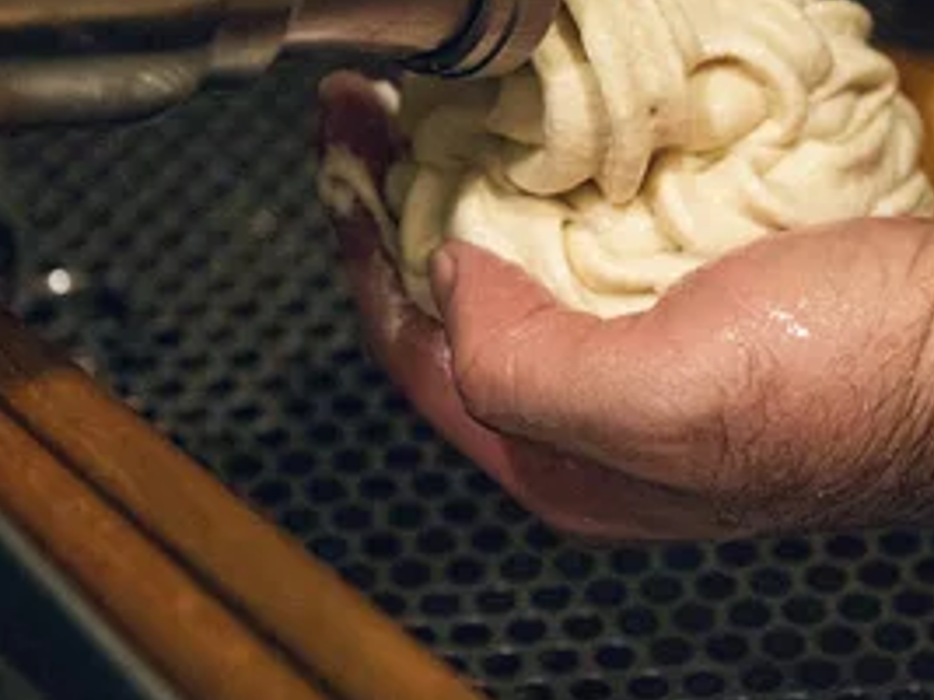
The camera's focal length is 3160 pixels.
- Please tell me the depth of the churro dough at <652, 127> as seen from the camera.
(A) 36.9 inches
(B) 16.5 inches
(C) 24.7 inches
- C
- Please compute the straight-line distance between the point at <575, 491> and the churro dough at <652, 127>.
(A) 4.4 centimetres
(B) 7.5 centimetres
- B
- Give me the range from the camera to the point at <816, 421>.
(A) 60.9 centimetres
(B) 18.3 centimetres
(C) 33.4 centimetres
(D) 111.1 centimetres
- A
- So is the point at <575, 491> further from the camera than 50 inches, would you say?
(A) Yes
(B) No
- B
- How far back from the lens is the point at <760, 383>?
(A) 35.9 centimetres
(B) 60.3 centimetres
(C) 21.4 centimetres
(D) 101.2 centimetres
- B
